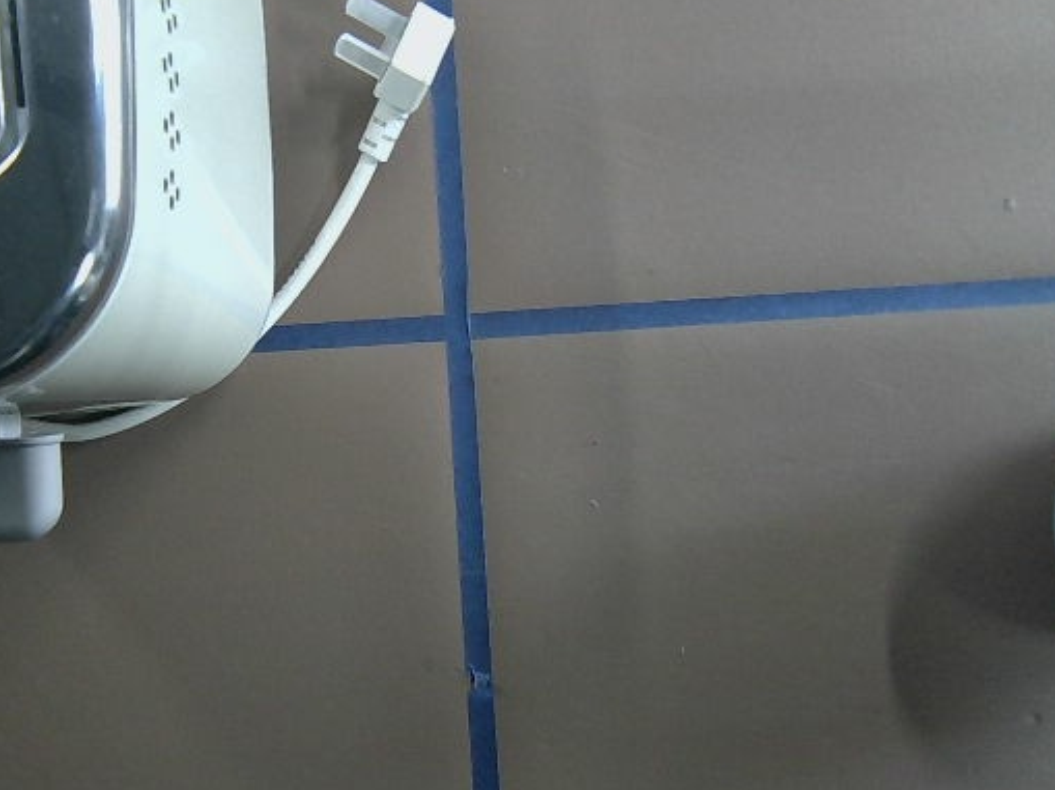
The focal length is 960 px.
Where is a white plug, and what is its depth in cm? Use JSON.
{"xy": [405, 61], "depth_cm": 33.2}
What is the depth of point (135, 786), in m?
0.370
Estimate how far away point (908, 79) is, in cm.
35.9
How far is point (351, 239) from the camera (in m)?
0.366
